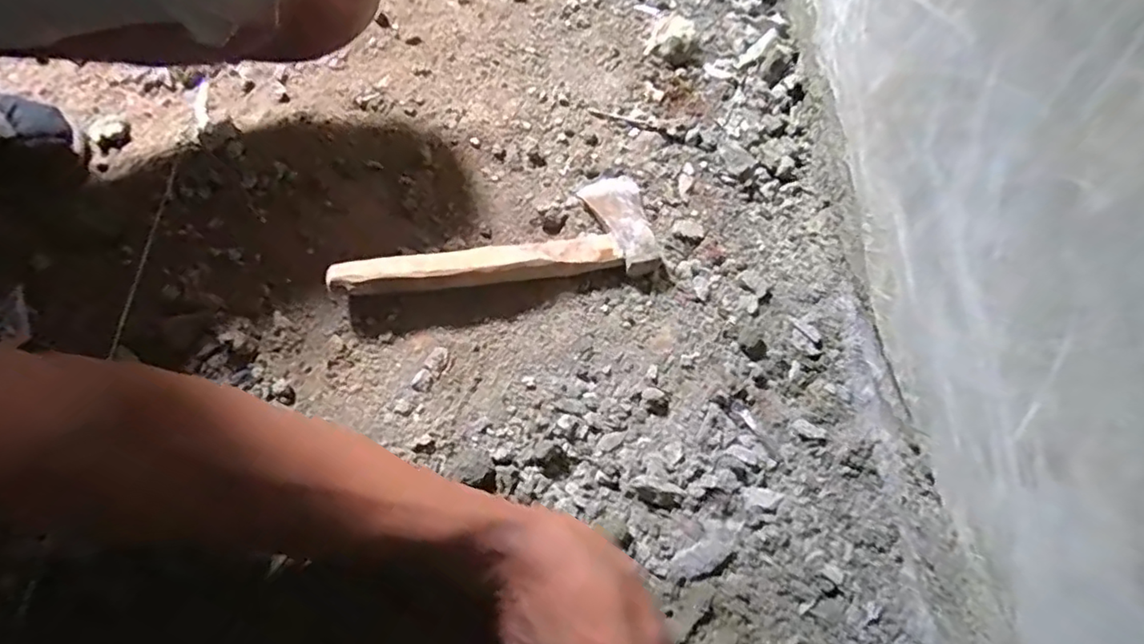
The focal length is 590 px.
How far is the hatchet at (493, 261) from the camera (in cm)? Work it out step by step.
Edges: (326, 271), (660, 248)
Real size ≈ 29.8 cm
Apparent size = √((660 - 326)² + (271 - 248)²) = 335 px
Distance from the camera = focal length · real size / apparent size = 590 · 29.8 / 335 = 52.5 cm
